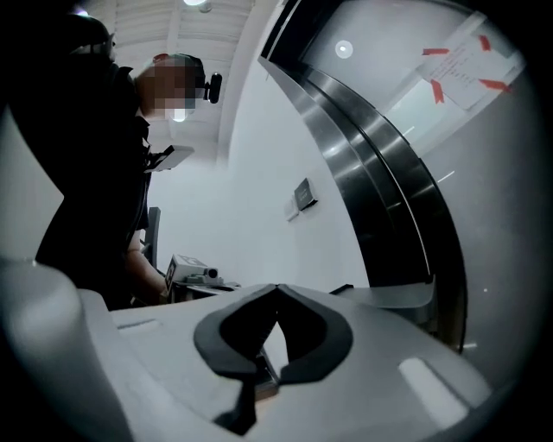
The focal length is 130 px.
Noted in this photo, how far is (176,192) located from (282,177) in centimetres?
303.9

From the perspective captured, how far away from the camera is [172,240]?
225.4cm

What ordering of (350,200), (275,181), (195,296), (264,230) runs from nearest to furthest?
1. (195,296)
2. (350,200)
3. (275,181)
4. (264,230)

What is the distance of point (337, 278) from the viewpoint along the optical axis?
1.082 feet

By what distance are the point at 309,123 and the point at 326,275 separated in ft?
1.546

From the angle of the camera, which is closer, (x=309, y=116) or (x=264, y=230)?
(x=309, y=116)

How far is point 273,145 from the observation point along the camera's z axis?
69.9 centimetres

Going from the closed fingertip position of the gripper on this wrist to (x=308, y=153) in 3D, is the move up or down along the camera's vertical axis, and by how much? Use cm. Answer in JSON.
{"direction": "up", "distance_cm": 29.7}

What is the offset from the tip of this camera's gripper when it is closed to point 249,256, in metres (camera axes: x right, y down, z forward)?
(-0.244, 0.272, 1.016)

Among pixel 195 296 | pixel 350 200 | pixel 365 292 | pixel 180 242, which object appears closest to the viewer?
pixel 195 296

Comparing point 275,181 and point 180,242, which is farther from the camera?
point 180,242

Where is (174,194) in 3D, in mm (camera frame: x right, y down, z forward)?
(-2323, -585, 2487)

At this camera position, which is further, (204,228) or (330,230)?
(204,228)

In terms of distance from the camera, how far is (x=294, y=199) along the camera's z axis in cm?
49.9

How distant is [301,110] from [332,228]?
0.405m

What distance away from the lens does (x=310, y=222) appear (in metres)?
0.438

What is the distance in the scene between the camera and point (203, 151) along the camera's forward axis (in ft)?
10.093

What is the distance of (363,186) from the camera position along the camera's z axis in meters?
0.221

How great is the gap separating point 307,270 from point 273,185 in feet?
1.539

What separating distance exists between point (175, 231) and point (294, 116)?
294.3cm

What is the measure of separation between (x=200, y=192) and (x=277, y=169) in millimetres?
2783

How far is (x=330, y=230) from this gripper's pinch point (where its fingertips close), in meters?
0.302

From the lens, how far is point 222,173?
10.017 feet

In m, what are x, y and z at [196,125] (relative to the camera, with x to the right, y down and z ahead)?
(-2.133, -2.506, 2.665)

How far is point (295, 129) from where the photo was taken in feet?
1.658

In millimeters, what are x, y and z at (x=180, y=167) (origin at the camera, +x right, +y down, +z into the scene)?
(-2422, -1310, 2679)

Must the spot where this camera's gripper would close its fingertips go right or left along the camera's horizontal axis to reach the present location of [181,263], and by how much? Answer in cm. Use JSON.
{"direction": "left", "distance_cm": 15.5}
